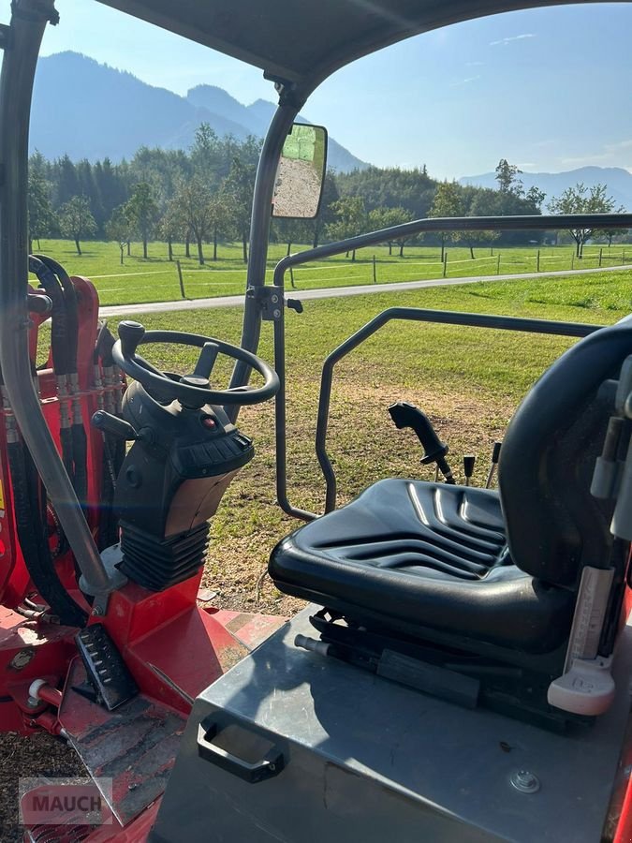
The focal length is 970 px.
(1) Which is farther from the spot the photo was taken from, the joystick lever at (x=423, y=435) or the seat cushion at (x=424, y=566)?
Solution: The joystick lever
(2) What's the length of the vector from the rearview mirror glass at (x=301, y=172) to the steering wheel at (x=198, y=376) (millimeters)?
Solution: 632 millimeters
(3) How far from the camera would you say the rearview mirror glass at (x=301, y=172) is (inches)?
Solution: 87.9 inches
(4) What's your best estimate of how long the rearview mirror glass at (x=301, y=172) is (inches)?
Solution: 8.6 inches
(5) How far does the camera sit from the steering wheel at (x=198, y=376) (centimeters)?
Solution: 187.9 centimeters
